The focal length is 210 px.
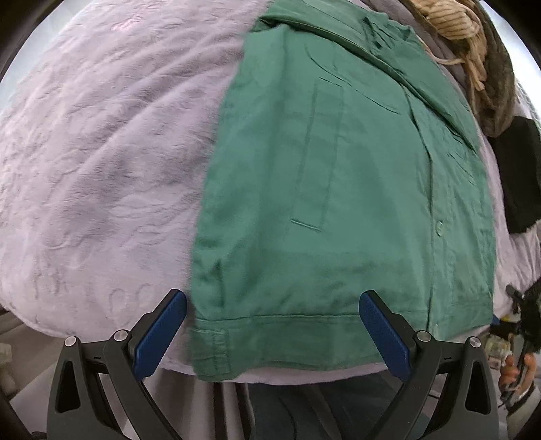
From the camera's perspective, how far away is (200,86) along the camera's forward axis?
13.2cm

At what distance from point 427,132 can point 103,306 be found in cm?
41.0

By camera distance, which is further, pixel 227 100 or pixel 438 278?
pixel 438 278

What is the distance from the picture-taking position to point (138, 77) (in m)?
0.120

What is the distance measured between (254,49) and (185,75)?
69 millimetres

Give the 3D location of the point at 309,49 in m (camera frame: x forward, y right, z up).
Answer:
(0.169, 0.046, 0.201)

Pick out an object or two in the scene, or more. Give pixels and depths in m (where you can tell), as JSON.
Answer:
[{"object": "lilac plush blanket", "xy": [101, 152], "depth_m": 0.106}, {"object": "dark garment", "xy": [517, 176]}, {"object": "tan knitted garment", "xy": [449, 24]}, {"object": "green button-up shirt", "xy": [355, 189], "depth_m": 0.153}]

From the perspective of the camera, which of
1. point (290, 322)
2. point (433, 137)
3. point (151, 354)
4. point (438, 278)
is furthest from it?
point (433, 137)

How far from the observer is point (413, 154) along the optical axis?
7.40 inches

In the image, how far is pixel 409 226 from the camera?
0.537ft

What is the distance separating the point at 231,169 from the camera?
0.116m

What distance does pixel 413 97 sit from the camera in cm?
22.3

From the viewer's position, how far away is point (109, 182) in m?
0.108

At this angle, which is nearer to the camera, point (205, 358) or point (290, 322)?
point (205, 358)

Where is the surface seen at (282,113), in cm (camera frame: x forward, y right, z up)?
(14.3, 1.0, 8.7)

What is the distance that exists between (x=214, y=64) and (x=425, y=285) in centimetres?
29.0

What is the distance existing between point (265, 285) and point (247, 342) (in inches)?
1.44

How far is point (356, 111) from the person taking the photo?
168 mm
